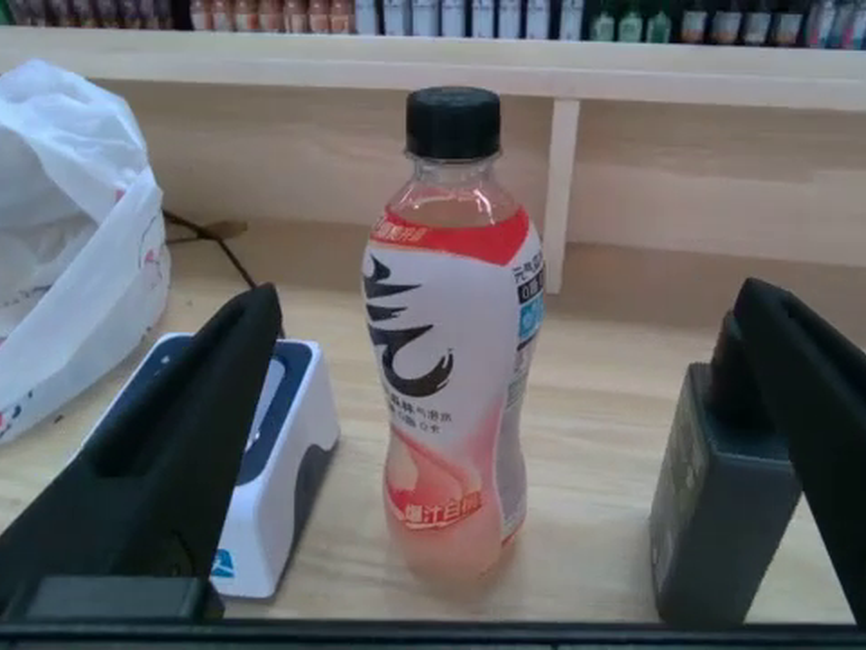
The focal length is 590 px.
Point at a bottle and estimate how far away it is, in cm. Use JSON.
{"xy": [448, 343], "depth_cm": 19.4}
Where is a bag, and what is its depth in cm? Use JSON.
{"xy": [2, 253], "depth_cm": 54.3}
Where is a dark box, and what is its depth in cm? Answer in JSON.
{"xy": [715, 497], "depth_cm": 21.3}
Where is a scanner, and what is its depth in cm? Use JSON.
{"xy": [262, 459], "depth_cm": 26.3}
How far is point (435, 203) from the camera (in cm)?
18.0
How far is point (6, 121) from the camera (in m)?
0.398
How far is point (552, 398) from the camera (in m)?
0.393
